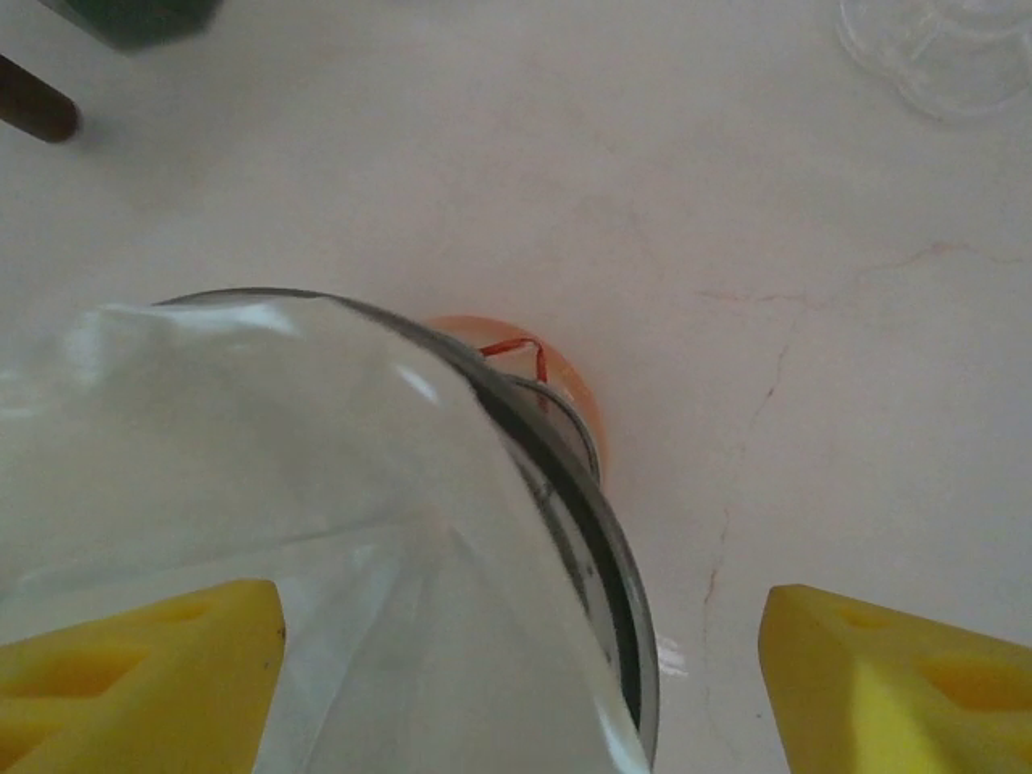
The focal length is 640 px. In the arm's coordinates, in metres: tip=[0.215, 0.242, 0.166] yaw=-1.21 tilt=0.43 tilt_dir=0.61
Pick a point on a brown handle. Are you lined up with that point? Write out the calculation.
Brown handle: at (34, 105)
Where the gripper would land: (564, 453)
Error right in the image ≈ -0.186 m
Error up in the image ≈ 0.125 m
Image right, in the arm's axes = (cos(yaw), sin(yaw)) = (cos(-1.21), sin(-1.21)) = (0.353, -0.936)
Image up, in the arm's axes = (-sin(yaw), cos(yaw)) = (0.936, 0.353)
Move = error right × image right + error up × image up = -0.186 × (0.353, -0.936) + 0.125 × (0.936, 0.353) = (0.051, 0.218) m
Goal = tip + move = (0.215, 0.242) + (0.051, 0.218) = (0.266, 0.460) m
Distance to move = √(0.051² + 0.218²) = 0.224 m
Lined up (within 0.02 m)? 0.224 ≥ 0.02, so no
